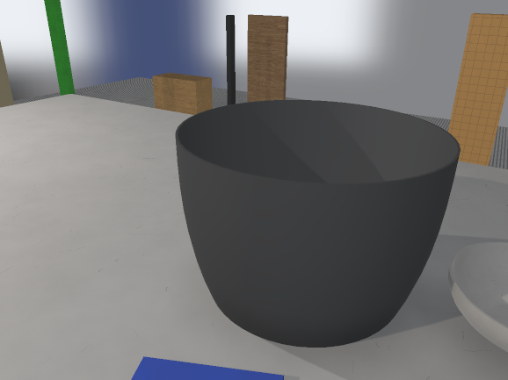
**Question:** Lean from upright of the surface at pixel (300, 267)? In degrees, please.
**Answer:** around 5 degrees

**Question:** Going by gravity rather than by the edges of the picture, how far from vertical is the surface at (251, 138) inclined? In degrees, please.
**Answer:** around 3 degrees

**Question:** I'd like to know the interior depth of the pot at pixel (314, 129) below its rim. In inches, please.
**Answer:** around 5.7 inches

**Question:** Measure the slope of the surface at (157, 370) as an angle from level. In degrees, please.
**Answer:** around 0 degrees

